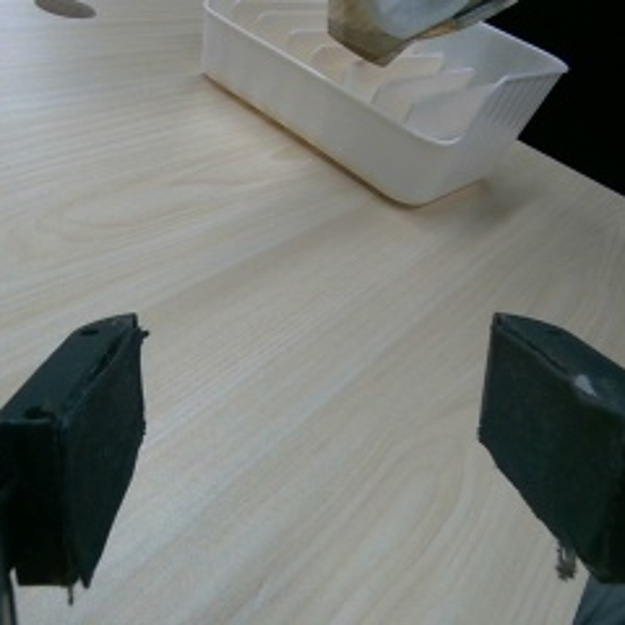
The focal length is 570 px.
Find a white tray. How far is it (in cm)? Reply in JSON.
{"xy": [415, 121], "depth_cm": 33.3}
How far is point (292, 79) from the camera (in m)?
0.369
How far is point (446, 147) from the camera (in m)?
0.323
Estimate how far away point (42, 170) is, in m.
0.295
